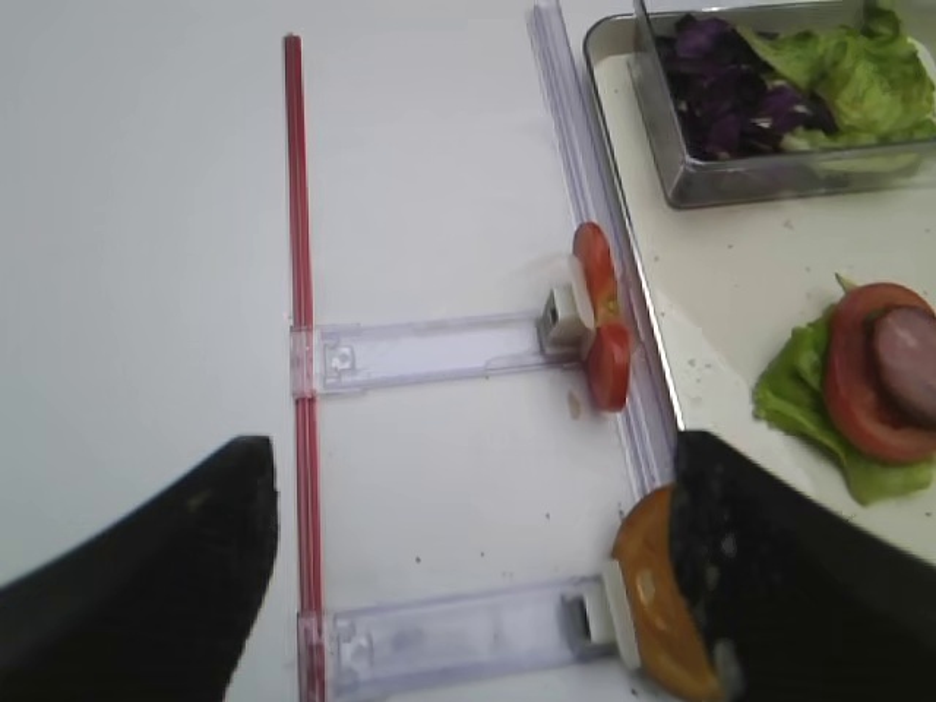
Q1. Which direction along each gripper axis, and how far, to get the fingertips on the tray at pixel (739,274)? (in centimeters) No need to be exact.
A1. right: 16 cm / down: 6 cm / forward: 28 cm

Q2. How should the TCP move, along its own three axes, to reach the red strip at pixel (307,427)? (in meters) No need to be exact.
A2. left: 0.08 m / down: 0.11 m / forward: 0.22 m

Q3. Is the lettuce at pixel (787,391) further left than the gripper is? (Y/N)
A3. N

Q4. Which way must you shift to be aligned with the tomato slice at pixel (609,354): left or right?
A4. right

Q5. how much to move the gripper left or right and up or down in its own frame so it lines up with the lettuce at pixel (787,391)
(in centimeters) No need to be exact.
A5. right: 16 cm / down: 10 cm

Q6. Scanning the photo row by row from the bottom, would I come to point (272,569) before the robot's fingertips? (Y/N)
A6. Y

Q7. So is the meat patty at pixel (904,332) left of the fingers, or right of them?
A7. right

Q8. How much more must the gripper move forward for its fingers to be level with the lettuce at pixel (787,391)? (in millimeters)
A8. about 222 mm

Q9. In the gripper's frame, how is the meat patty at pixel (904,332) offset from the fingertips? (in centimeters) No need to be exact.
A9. right: 21 cm / down: 6 cm / forward: 22 cm

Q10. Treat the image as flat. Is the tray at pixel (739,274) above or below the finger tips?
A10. above

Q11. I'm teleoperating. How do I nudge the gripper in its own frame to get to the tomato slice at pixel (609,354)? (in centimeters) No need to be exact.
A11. right: 7 cm / down: 7 cm / forward: 20 cm

